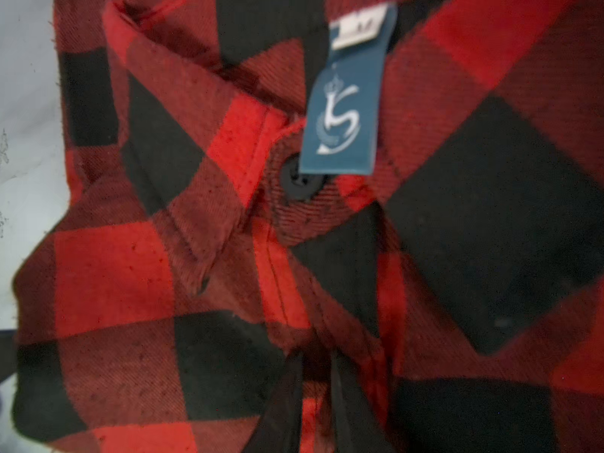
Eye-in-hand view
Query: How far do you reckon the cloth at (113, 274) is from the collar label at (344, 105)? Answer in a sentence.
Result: The distance separating the cloth at (113, 274) and the collar label at (344, 105) is roughly 107 millimetres.
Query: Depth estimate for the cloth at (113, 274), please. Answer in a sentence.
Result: The cloth at (113, 274) lies at roughly 106 millimetres from the camera.
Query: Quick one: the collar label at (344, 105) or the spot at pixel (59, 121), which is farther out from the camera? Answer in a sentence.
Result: Between the collar label at (344, 105) and the spot at pixel (59, 121), the one that lies farther from the camera is the spot at pixel (59, 121).
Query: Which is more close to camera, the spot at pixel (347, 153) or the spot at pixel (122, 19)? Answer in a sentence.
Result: Weighing the spot at pixel (347, 153) against the spot at pixel (122, 19) for camera distance, the nearer is the spot at pixel (347, 153).
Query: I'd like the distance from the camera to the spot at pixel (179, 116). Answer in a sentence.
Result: In camera coordinates, the spot at pixel (179, 116) has a depth of 85 millimetres.
